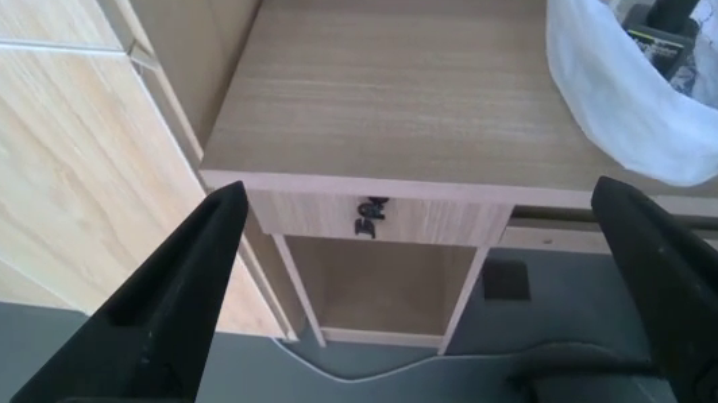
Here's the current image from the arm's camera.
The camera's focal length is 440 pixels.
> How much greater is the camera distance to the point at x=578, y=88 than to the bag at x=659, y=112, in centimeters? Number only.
7.9
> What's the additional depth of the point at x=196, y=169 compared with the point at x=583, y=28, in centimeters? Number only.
8.8
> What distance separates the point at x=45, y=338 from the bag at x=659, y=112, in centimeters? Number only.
128.7
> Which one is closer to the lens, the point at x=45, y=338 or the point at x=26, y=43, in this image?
point at x=26, y=43
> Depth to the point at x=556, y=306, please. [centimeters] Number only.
106.6
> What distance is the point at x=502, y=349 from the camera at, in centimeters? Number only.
101.4
